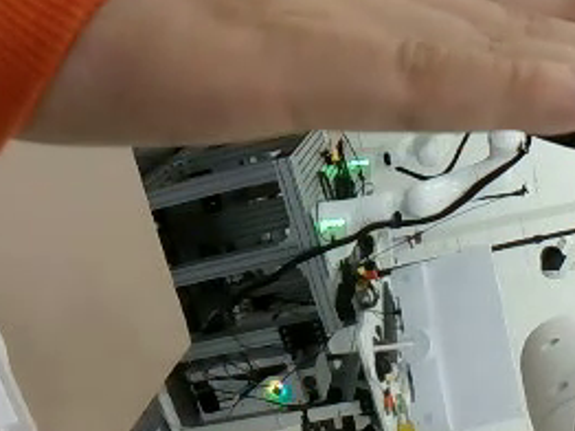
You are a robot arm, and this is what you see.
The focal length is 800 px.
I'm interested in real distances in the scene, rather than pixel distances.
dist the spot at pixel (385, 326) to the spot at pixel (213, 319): 0.57 meters
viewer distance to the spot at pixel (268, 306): 2.57 meters
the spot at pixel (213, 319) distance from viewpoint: 2.59 meters
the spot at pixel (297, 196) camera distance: 2.43 meters
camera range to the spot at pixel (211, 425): 2.64 meters
